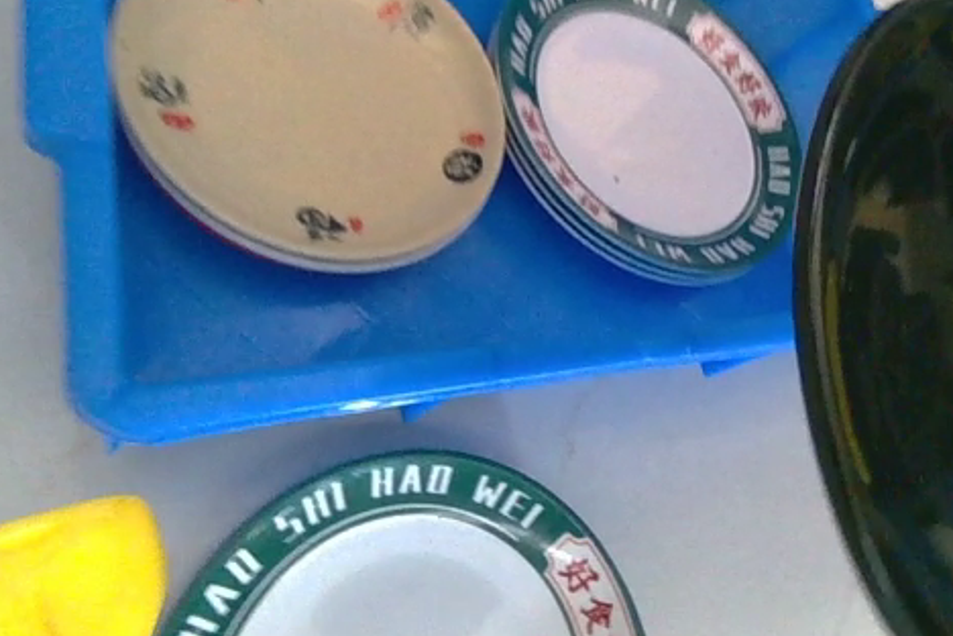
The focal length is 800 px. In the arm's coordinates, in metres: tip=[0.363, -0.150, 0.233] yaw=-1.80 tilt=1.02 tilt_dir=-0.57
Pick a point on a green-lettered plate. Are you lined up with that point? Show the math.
Green-lettered plate: pixel (644, 117)
Spot straight below the gripper: (253, 611)
Gap right in the image ~ 0.152 m
Gap up in the image ~ 0.230 m
Image right, in the arm's axes = (cos(yaw), sin(yaw)) = (cos(-1.80), sin(-1.80)) = (-0.227, -0.974)
Image up, in the arm's axes = (-sin(yaw), cos(yaw)) = (0.974, -0.227)
Move = gap right * image right + gap up * image up = 0.152 * (-0.227, -0.974) + 0.230 * (0.974, -0.227) = (0.190, -0.200) m
New position = tip + move = (0.363, -0.150) + (0.190, -0.200) = (0.553, -0.350) m
Length of the move = sqrt(0.190**2 + (-0.200)**2) = 0.276 m
Lined up (within 0.02 m)? 0.276 >= 0.02, so no
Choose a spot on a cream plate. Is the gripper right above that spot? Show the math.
Cream plate: pixel (306, 86)
Spot straight below the gripper: (253, 611)
Gap right in the image ~ -0.013 m (measured in the arm's xy plane; from this camera angle, the point appears right of the landing spot)
Gap up in the image ~ 0.191 m
Image right, in the arm's axes = (cos(yaw), sin(yaw)) = (cos(-1.80), sin(-1.80)) = (-0.227, -0.974)
Image up, in the arm's axes = (-sin(yaw), cos(yaw)) = (0.974, -0.227)
Move = gap right * image right + gap up * image up = -0.013 * (-0.227, -0.974) + 0.191 * (0.974, -0.227) = (0.189, -0.031) m
New position = tip + move = (0.363, -0.150) + (0.189, -0.031) = (0.552, -0.181) m
Length of the move = sqrt(0.189**2 + (-0.031)**2) = 0.192 m
Lined up (within 0.02 m)? 0.192 >= 0.02, so no
